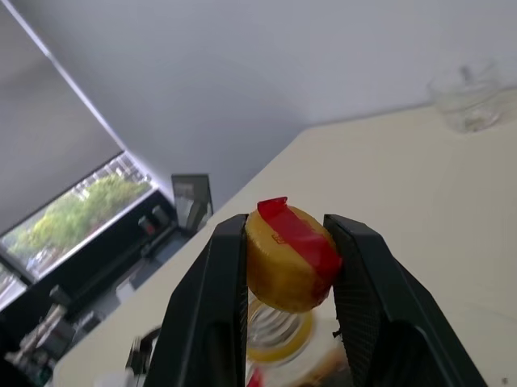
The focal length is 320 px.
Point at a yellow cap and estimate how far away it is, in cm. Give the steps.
Location: (287, 257)
Opposite edges: (246, 228), (328, 291)
Apparent size = √((328 - 246)² + (291 - 228)²) = 103 px
Actual size ≈ 2.7 cm
Distance from the camera = focal length × actual size / apparent size = 320 × 2.7 / 103 = 8.4 cm
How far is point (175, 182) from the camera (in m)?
1.04
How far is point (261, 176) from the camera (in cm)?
77.5
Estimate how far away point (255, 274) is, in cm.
8.1
